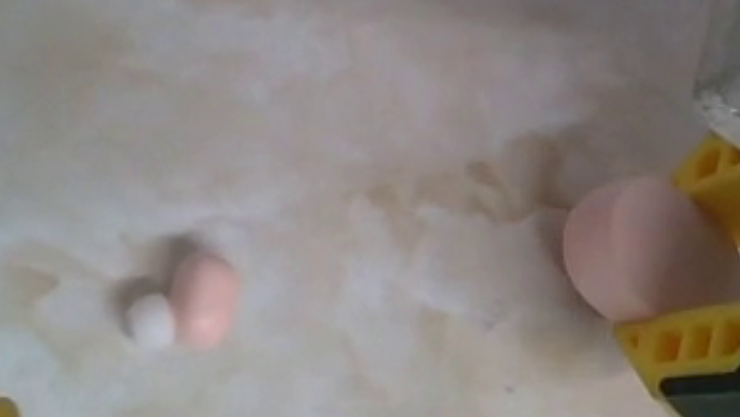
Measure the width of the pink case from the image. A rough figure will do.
5 centimeters
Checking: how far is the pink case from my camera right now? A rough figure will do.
28 centimeters
